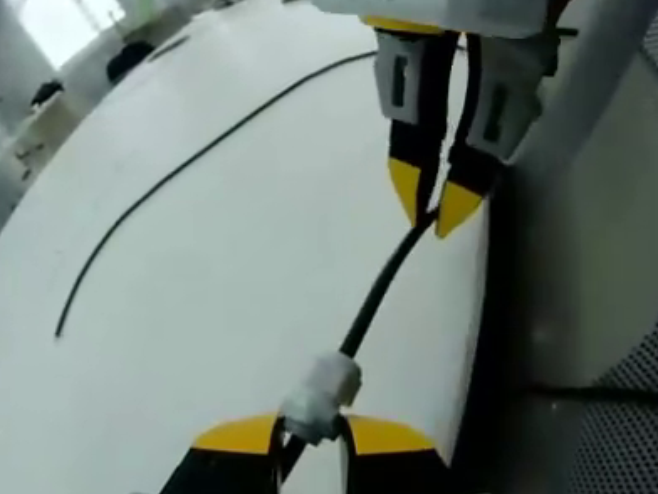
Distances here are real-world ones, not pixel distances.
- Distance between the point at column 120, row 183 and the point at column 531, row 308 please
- 58.2 cm
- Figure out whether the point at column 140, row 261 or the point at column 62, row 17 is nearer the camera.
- The point at column 140, row 261
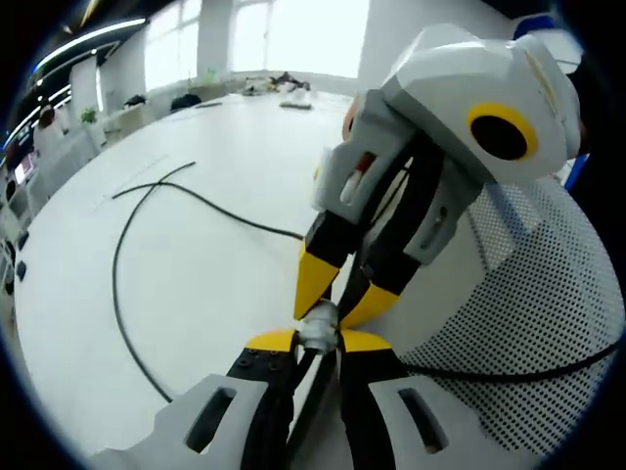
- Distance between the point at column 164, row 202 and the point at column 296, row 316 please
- 36.2 cm
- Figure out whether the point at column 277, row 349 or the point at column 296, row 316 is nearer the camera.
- The point at column 277, row 349
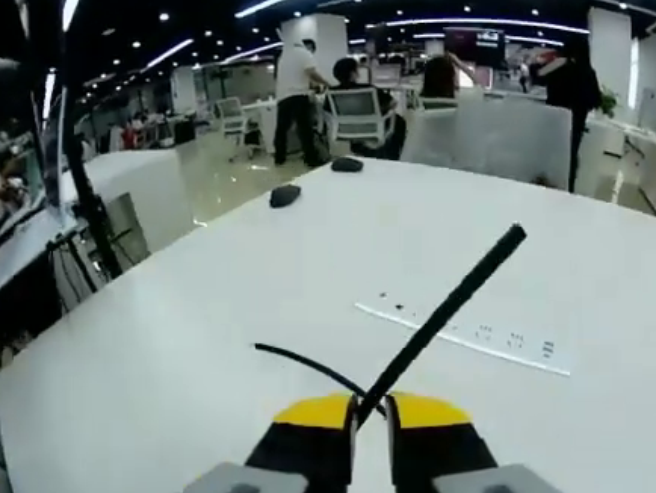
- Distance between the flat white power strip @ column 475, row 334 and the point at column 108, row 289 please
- 66.1 cm
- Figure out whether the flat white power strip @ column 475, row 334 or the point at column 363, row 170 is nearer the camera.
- The flat white power strip @ column 475, row 334
